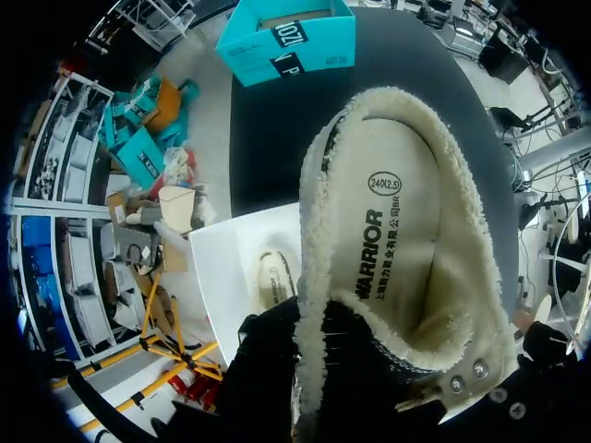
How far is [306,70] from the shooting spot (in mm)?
358

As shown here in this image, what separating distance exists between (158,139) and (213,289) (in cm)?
148.2

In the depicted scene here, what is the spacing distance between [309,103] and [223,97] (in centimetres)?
126.4

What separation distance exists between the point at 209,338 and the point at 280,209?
1.52 meters

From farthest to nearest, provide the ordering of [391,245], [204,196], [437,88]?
[204,196]
[437,88]
[391,245]

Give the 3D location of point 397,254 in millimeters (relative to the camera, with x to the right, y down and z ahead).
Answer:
(65, 18, 121)

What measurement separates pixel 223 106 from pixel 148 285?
1.63 metres

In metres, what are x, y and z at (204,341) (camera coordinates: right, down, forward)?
(-0.793, 0.931, 1.242)

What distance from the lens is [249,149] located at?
388 mm

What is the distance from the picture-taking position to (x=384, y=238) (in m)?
0.12

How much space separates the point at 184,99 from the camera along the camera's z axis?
47.50 inches

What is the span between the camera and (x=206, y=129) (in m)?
1.19

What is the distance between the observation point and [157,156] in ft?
3.37

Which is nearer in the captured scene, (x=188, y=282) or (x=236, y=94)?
(x=236, y=94)

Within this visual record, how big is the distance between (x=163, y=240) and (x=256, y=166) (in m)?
1.26

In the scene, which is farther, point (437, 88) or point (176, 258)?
point (176, 258)

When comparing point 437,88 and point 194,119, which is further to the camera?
point 194,119

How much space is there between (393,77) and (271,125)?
0.32 m

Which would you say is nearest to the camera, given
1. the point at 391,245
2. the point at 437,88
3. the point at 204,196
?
the point at 391,245

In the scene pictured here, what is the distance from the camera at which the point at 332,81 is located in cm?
35.4

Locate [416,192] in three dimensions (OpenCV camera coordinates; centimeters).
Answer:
(8.0, -2.5, 11.9)

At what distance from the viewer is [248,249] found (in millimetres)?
379

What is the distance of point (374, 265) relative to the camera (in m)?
0.12
